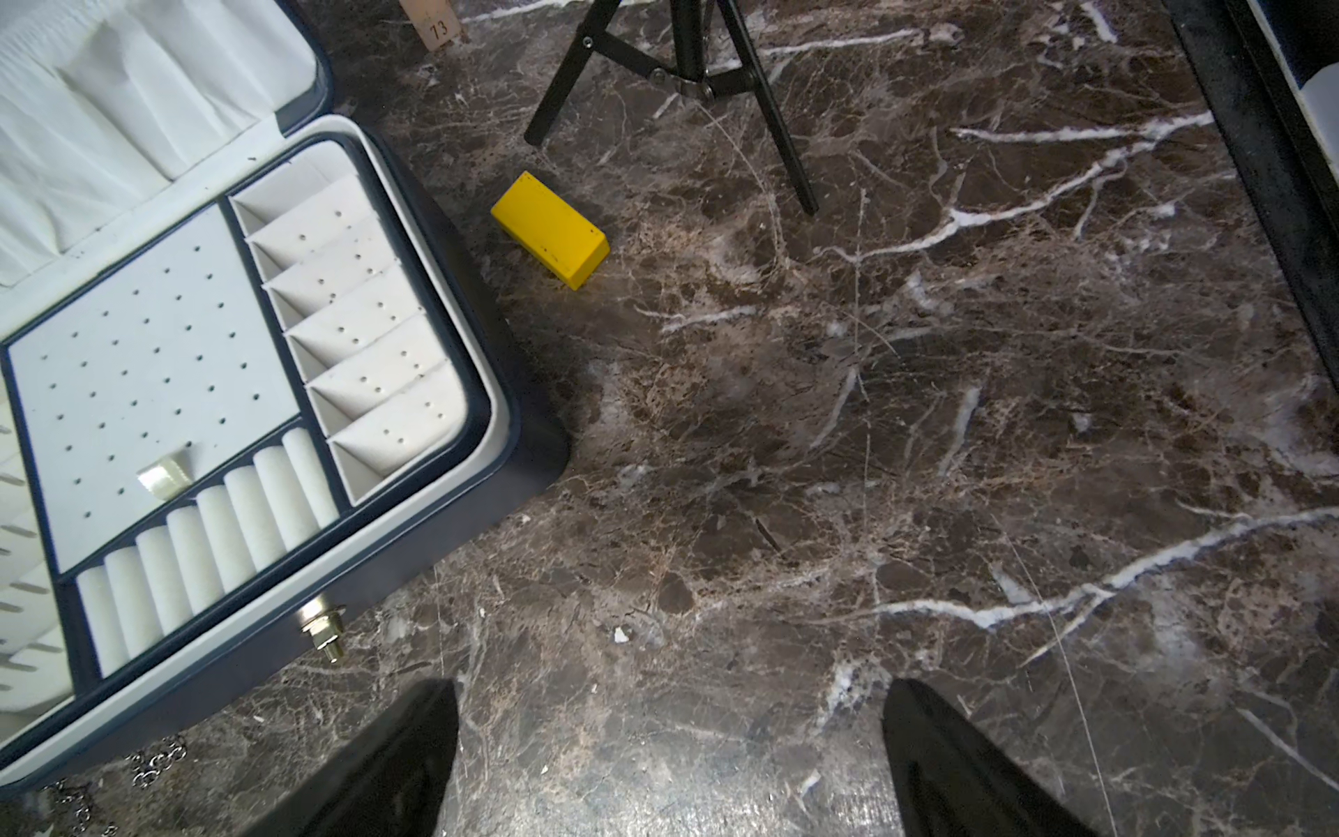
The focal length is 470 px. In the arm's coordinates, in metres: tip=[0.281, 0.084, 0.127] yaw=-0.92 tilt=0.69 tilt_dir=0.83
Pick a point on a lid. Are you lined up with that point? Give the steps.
Lid: pixel (132, 82)
Spot straight below the gripper: (704, 613)
Offset right in the picture: about -0.200 m
Offset up in the picture: about 0.181 m
Picture right, in the arm's axes = (cos(yaw), sin(yaw)) = (cos(-0.92), sin(-0.92)) = (0.606, -0.796)
Picture up, in the arm's axes = (-sin(yaw), cos(yaw)) = (0.796, 0.606)
Move = offset right * picture right + offset up * picture up = -0.200 * (0.606, -0.796) + 0.181 * (0.796, 0.606) = (0.023, 0.269) m
New position = tip + move = (0.281, 0.084) + (0.023, 0.269) = (0.304, 0.353) m
Length of the move = sqrt(0.023^2 + 0.269^2) = 0.270 m
Lined up (within 0.02 m)? 0.270 >= 0.02, so no
